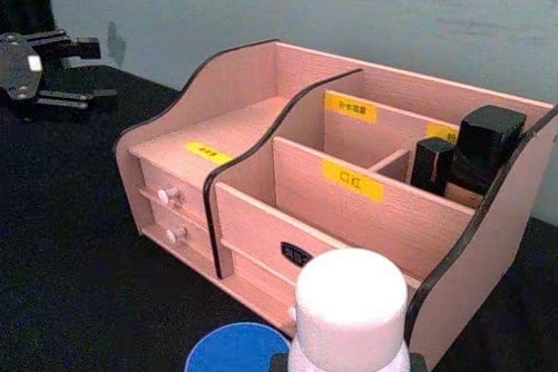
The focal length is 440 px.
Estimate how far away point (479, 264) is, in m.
0.27
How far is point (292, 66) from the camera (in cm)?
42.9
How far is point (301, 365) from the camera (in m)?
0.14
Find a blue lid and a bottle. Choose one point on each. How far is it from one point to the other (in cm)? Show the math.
Blue lid: at (229, 362), depth ≈ 22.0 cm
Bottle: at (348, 359), depth ≈ 12.4 cm
Offset across the image ≈ 6.2 cm
Depth offset = 22.0 - 12.4 = 9.6 cm
Distance = sqrt(offset across the image^2 + depth offset^2) = sqrt(6.2^2 + 9.6^2) = 11.4 cm
